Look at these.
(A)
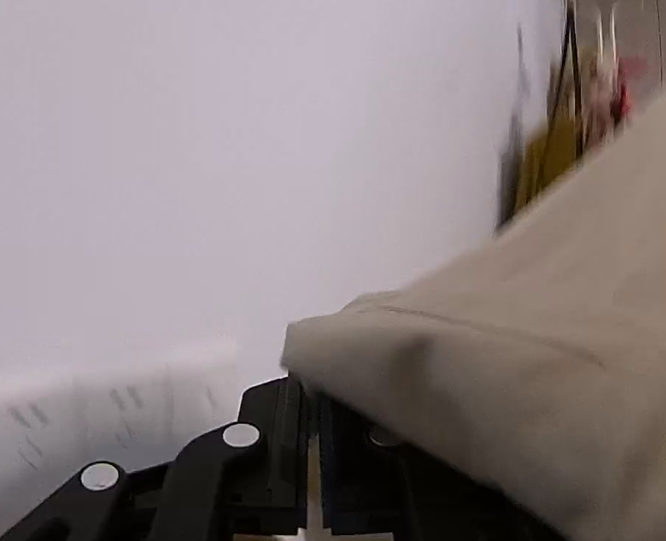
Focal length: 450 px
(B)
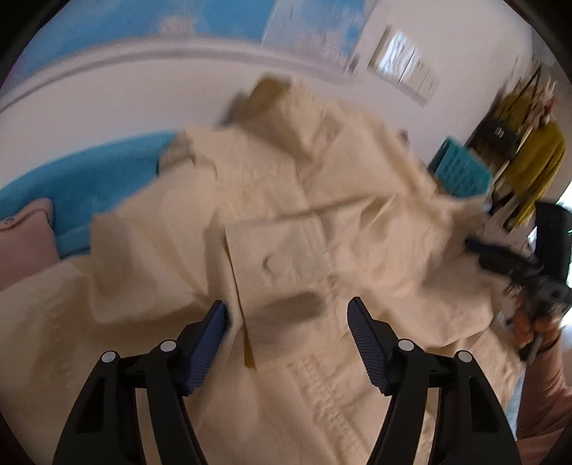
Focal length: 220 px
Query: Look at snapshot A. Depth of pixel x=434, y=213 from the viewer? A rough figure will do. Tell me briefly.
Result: The camera sees pixel x=434, y=213 at a depth of 0.60 m.
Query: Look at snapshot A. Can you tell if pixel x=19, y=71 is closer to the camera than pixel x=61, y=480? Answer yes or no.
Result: yes
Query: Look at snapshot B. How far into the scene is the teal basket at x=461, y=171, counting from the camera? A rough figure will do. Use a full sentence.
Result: The estimated depth of the teal basket at x=461, y=171 from the camera is 0.56 m.
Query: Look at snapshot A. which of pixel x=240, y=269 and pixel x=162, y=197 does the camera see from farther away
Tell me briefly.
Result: For pixel x=240, y=269 versus pixel x=162, y=197, the deeper object is pixel x=240, y=269.
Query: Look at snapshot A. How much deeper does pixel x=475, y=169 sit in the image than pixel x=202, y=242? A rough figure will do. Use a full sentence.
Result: Pixel x=475, y=169 is farther from the camera than pixel x=202, y=242 by 0.37 m.
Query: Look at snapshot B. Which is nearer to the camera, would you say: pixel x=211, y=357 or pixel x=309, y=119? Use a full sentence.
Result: Between pixel x=211, y=357 and pixel x=309, y=119, the one that comes first in depth is pixel x=211, y=357.
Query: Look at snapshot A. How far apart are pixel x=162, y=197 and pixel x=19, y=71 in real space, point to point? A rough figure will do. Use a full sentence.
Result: The real-world distance between pixel x=162, y=197 and pixel x=19, y=71 is approximately 0.13 m.
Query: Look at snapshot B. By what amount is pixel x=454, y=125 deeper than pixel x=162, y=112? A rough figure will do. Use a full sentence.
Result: The depth offset of pixel x=454, y=125 relative to pixel x=162, y=112 is 0.35 m.
